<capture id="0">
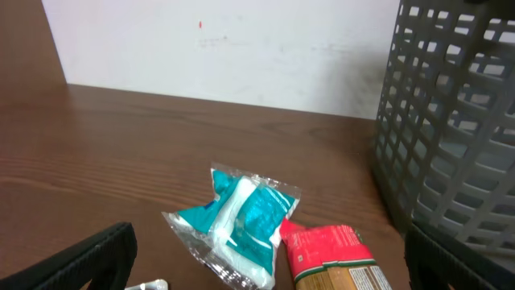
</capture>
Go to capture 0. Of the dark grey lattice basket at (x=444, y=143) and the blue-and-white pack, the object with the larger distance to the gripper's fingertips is the dark grey lattice basket.
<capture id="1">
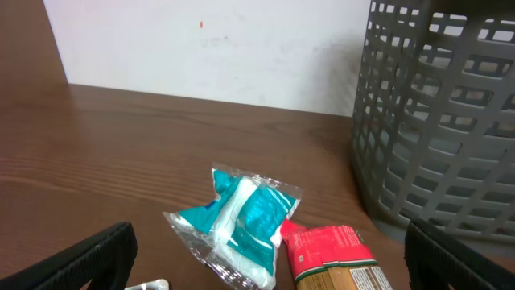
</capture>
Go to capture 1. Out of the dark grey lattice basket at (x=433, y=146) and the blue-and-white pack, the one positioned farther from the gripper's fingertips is the dark grey lattice basket.
